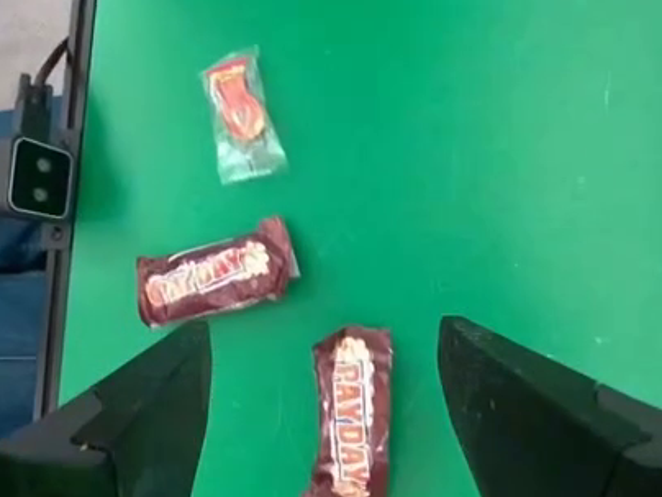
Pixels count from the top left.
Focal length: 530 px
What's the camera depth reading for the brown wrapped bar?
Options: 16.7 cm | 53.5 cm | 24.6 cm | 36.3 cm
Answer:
24.6 cm
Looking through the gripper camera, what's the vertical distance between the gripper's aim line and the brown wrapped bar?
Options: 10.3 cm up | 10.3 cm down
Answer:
10.3 cm down
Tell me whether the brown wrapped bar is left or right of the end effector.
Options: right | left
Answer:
right
